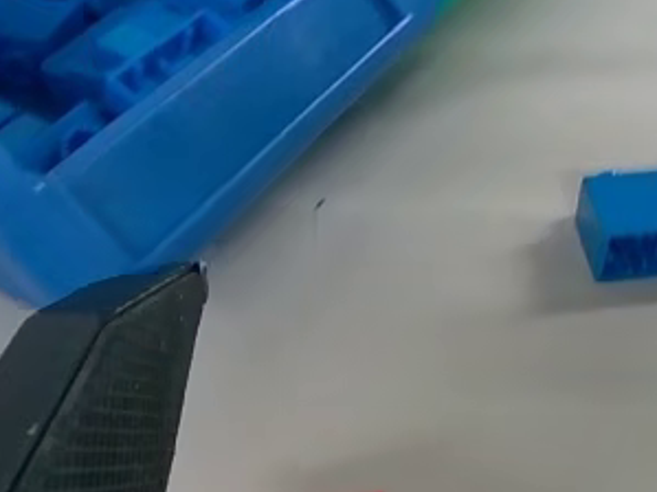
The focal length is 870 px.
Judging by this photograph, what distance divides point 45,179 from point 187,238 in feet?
0.094

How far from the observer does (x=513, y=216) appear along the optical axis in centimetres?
20.9

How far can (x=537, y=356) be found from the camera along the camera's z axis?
180 mm

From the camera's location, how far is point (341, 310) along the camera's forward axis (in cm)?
19.4

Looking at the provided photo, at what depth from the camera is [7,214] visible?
0.504ft

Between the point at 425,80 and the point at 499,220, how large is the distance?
0.059m

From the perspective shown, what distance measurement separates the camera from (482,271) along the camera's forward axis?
197 mm

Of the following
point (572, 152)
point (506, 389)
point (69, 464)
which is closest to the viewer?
point (69, 464)

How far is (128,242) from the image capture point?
0.545 ft

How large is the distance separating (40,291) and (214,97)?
52 mm

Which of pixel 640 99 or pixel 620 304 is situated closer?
pixel 620 304

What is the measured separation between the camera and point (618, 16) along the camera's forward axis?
10.47 inches

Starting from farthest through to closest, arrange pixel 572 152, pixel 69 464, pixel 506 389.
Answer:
pixel 572 152 → pixel 506 389 → pixel 69 464

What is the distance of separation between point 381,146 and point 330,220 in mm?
30

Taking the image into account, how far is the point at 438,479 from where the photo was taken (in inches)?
6.35

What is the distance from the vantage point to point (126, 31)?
0.704 feet

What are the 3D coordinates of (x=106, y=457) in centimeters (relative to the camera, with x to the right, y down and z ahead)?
(-1.8, 1.8, 7.6)

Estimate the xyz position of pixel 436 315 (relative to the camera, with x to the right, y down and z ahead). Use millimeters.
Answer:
(24, 15, 190)

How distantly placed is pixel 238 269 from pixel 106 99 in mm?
48

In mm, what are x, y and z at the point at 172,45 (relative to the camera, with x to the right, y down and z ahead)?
(-35, -46, 201)

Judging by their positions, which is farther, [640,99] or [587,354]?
[640,99]

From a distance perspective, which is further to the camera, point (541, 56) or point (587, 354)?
point (541, 56)

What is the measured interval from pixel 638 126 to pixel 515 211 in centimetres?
4.9
